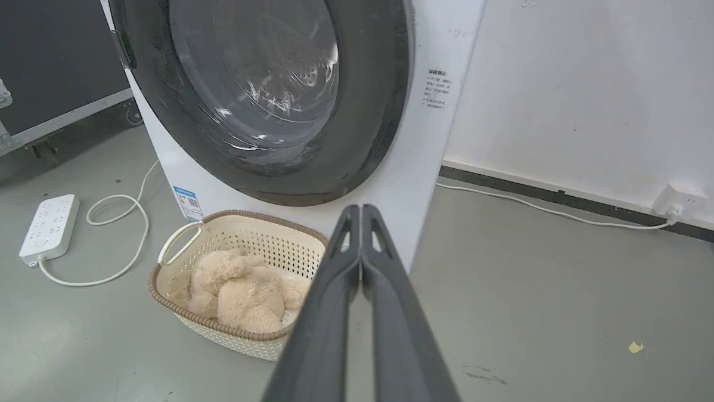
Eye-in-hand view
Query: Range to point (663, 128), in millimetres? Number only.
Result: 744
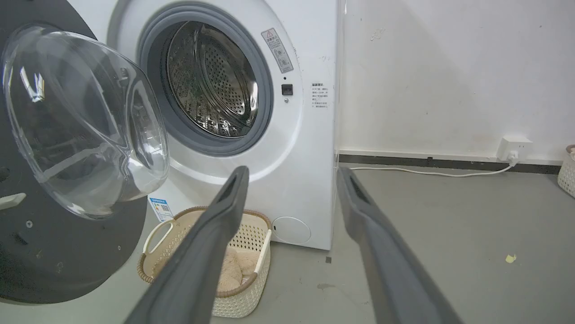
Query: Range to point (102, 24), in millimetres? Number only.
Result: 469
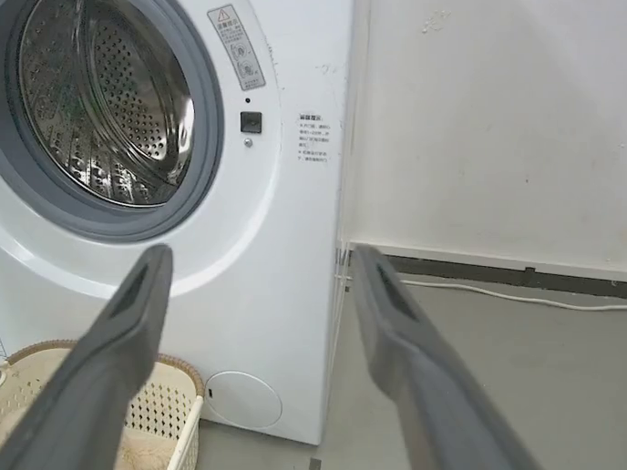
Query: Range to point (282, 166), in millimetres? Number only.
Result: 453
